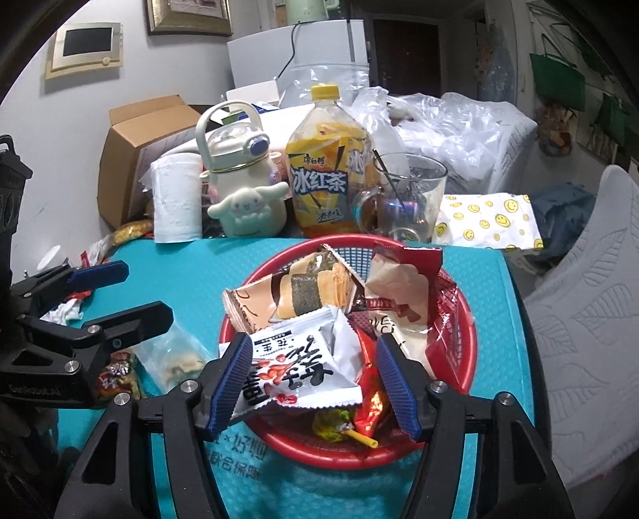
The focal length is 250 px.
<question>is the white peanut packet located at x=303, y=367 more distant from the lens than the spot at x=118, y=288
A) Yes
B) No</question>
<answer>B</answer>
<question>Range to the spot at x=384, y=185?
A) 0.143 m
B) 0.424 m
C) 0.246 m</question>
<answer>C</answer>
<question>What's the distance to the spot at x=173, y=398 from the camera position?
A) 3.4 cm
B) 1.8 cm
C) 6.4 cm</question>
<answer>C</answer>
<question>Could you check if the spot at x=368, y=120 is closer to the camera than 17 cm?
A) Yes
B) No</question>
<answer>B</answer>
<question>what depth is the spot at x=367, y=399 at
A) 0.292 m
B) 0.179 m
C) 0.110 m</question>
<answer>C</answer>
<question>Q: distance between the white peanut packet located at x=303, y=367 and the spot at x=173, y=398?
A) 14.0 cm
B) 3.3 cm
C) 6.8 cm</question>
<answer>C</answer>
